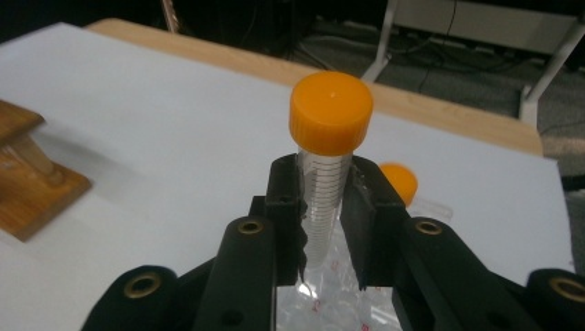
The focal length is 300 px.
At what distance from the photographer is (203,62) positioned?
0.499 meters

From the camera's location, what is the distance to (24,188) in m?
0.266

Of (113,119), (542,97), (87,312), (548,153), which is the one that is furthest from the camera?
(542,97)

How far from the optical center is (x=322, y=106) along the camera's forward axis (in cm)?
6.0

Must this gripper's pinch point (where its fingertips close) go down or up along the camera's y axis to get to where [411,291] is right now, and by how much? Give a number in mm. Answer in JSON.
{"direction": "down", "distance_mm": 22}

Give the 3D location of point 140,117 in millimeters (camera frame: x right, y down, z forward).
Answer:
(-184, -58, 362)

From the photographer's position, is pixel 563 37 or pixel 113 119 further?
pixel 563 37

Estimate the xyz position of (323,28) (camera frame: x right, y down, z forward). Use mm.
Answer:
(223, -951, 2059)

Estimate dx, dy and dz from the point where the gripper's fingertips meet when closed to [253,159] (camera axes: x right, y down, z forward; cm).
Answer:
(-4.9, -1.5, 20.1)

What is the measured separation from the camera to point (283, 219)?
75mm

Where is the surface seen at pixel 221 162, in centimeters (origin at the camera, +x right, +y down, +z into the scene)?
(-7.2, -0.4, 31.0)

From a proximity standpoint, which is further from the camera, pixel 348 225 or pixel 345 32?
pixel 345 32

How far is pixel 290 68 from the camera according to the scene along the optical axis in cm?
48.5

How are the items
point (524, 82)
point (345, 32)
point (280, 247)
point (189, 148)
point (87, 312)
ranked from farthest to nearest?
point (345, 32)
point (524, 82)
point (189, 148)
point (87, 312)
point (280, 247)

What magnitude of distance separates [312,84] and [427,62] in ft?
6.296

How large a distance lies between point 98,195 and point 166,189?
0.206 feet

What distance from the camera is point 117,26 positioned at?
601mm

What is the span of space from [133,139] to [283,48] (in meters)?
1.558

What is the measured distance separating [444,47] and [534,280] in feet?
7.024

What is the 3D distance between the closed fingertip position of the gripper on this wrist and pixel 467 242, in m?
0.199

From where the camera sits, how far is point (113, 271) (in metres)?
0.229

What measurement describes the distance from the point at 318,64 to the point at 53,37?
1385 millimetres

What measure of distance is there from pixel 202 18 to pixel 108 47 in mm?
1142

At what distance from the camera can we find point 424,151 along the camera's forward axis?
1.054ft

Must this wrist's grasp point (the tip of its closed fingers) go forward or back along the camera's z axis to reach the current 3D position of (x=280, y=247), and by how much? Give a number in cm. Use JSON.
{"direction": "back", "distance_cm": 3.6}

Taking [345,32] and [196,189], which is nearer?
[196,189]

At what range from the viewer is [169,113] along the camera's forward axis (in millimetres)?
368
